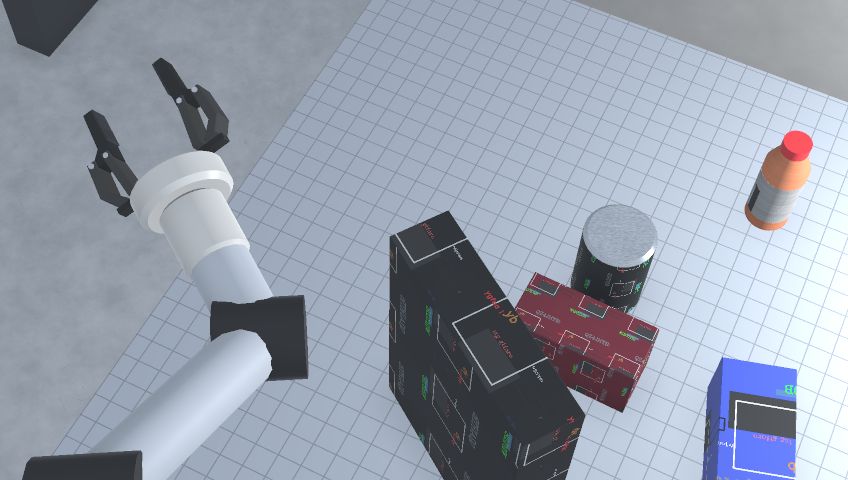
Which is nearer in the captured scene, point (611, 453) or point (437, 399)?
point (437, 399)

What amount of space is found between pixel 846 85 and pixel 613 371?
58.2cm

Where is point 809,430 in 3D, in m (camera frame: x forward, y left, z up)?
(1.263, -0.383, -0.189)

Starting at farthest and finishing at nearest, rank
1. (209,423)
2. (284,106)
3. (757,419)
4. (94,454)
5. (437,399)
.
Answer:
1. (284,106)
2. (757,419)
3. (437,399)
4. (209,423)
5. (94,454)

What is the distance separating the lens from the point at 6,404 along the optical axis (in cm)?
223.7

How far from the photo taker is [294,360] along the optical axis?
35.93 inches

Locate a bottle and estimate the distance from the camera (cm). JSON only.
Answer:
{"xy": [780, 182], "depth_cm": 131.8}

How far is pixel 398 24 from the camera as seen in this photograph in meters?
1.539

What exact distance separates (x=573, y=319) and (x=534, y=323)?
39mm

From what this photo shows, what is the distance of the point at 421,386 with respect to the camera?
1.153 metres

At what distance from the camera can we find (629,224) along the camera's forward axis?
1.258 metres

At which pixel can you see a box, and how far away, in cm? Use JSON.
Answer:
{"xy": [587, 340], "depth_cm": 122.7}

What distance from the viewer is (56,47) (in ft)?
8.769

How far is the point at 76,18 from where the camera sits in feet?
8.858

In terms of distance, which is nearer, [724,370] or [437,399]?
[437,399]

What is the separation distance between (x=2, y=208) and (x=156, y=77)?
42.2cm

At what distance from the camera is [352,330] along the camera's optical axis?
1.311 m

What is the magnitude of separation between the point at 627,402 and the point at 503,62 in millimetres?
458

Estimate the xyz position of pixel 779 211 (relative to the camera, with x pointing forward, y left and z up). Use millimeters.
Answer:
(1359, -380, 30)
